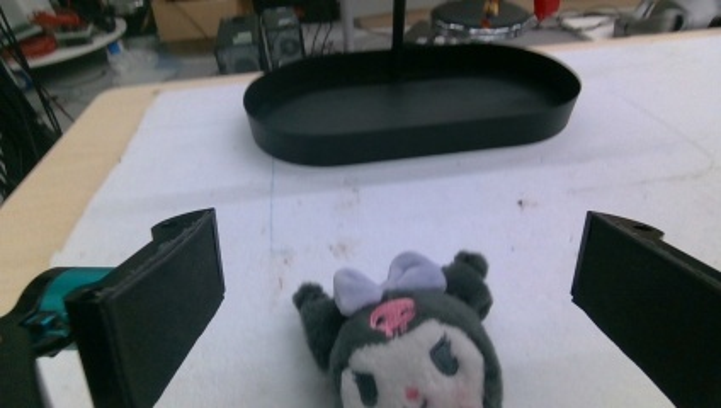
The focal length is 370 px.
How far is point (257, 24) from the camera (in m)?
1.509
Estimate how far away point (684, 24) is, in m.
1.773
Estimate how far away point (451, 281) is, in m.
0.165
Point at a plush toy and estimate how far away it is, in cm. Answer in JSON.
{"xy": [398, 342], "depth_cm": 12.7}
